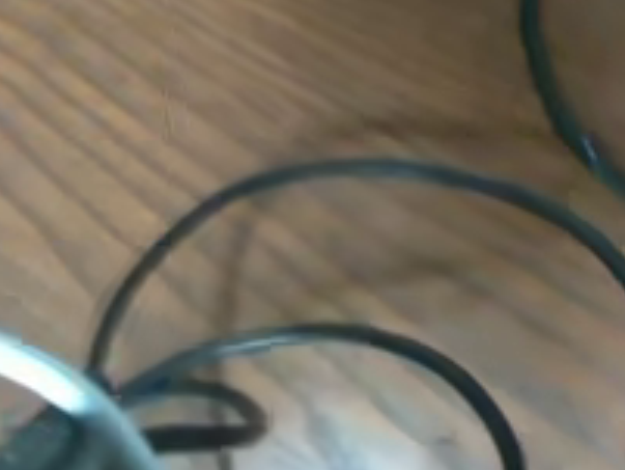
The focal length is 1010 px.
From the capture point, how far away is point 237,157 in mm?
313

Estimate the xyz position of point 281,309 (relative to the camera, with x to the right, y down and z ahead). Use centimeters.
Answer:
(-0.9, 2.1, 30.0)

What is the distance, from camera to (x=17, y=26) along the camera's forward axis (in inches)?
14.04

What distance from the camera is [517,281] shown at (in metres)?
0.27

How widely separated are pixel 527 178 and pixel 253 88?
3.61 inches

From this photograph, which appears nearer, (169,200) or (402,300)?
(402,300)

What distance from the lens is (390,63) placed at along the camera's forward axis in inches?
11.67

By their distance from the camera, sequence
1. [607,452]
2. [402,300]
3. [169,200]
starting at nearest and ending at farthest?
[607,452], [402,300], [169,200]

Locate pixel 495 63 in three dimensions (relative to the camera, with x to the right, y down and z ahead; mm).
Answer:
(53, -49, 283)

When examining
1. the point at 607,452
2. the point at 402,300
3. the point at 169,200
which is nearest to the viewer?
the point at 607,452

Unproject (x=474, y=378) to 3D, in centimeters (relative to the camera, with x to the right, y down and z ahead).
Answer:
(4.4, 3.8, 27.5)

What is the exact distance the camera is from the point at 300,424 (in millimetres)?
293

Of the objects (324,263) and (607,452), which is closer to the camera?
(607,452)

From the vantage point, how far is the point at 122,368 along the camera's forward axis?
31.9cm

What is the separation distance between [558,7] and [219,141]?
111 mm

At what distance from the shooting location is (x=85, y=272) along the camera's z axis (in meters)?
0.33

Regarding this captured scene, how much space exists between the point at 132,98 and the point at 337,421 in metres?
0.12

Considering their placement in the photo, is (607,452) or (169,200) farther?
(169,200)

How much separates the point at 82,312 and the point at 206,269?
0.150 feet

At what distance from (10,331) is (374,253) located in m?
0.13

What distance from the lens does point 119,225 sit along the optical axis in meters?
0.33

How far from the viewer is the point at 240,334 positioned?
304mm

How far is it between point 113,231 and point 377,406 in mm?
104
